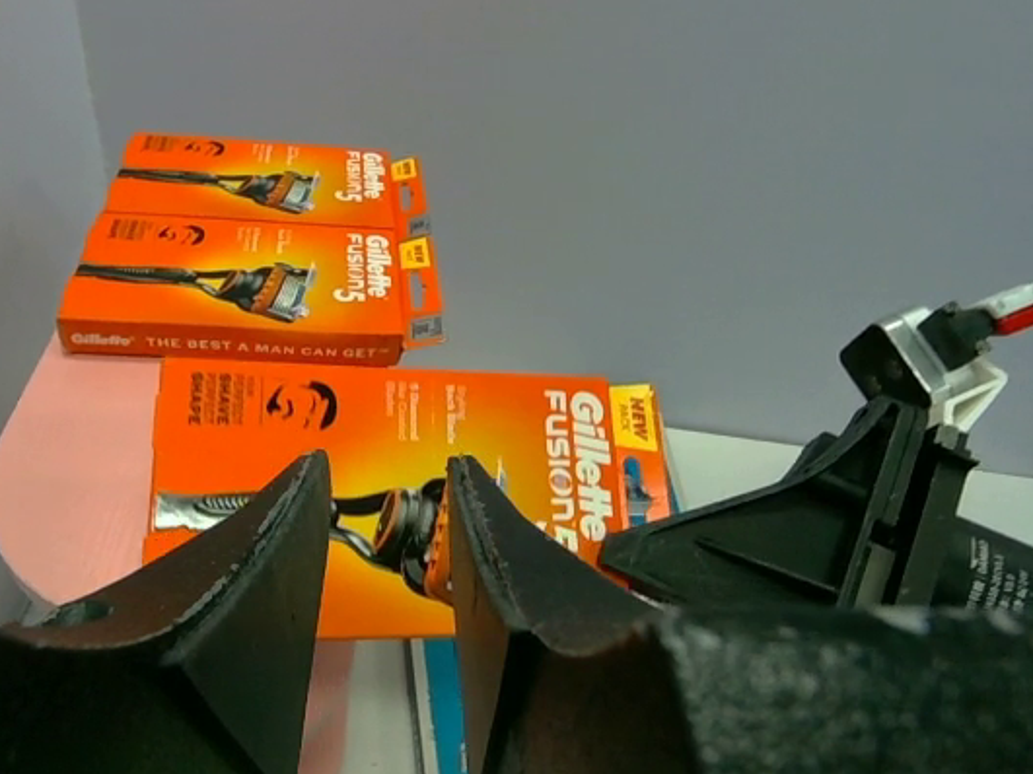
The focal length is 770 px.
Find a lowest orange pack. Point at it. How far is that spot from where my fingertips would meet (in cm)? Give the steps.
Where the fingertips would meet: at (392, 466), depth ≈ 14.9 cm
Lowest orange pack: at (570, 446), depth ≈ 29.5 cm
Forward = object depth − fingertip depth = 29.5 − 14.9 = 14.6 cm
Right of the fingertips ≈ 6.4 cm
Down from the fingertips ≈ 0.9 cm
Straight-line distance = √(forward² + right² + down²) = √(14.6² + 6.4² + 0.9²) = 16.0 cm
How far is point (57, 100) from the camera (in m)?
0.622
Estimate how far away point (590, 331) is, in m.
0.845
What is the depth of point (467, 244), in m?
0.776
